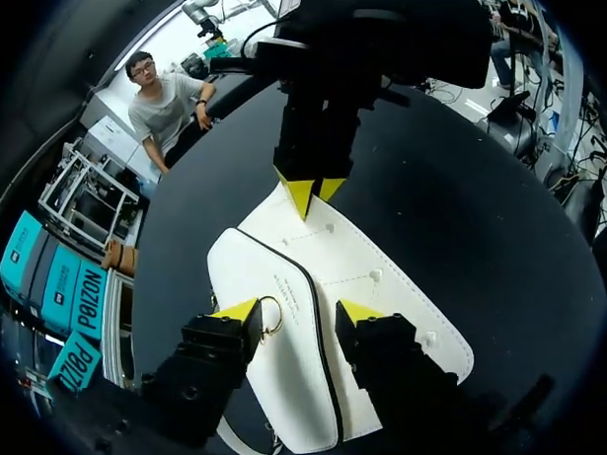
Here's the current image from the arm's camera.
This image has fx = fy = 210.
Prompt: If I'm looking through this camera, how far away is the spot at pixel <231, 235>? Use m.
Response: Approx. 0.181m

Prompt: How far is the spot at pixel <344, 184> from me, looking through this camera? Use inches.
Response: Approx. 8.5in

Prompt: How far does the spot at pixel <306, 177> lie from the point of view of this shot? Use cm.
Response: Approx. 13.7cm

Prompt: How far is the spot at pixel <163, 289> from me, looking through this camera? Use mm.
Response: Approx. 293mm

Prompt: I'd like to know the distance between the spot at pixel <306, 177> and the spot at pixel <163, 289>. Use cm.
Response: Approx. 32.5cm

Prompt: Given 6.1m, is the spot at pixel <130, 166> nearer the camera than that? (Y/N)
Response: Y

